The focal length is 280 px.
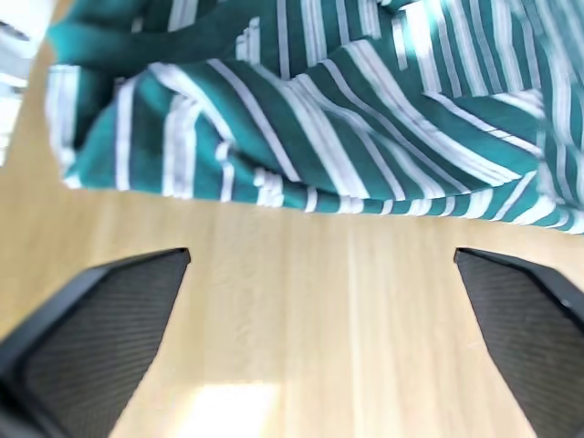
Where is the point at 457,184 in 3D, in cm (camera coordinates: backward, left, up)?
(-16.6, -9.4, 3.0)

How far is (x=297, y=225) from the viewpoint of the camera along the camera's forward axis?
14.3 cm

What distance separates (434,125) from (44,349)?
199 mm

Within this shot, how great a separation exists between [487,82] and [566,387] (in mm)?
213

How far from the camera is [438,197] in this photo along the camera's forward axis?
0.529 feet

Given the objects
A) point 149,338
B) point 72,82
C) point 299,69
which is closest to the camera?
point 149,338

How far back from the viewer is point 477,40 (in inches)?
8.03

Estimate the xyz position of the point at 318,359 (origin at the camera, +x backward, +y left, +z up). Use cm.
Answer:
(-13.7, -0.9, -6.2)

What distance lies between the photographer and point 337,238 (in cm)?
14.8

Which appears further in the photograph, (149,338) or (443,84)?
(443,84)

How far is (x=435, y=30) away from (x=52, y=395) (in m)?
0.264

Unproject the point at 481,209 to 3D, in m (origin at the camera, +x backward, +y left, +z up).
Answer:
(-0.168, -0.110, 0.015)

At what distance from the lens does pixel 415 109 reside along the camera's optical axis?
0.566ft

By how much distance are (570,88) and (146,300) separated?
328 mm

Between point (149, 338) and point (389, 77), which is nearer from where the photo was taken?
point (149, 338)

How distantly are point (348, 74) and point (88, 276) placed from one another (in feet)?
0.532

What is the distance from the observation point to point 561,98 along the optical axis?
0.212 m

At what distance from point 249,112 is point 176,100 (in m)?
0.031

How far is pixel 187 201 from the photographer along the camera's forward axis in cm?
12.8

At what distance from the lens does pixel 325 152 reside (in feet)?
0.460

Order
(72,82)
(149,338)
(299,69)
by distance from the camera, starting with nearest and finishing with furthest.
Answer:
1. (149,338)
2. (72,82)
3. (299,69)

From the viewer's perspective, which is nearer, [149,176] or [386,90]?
[149,176]

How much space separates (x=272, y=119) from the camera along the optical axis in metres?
0.132
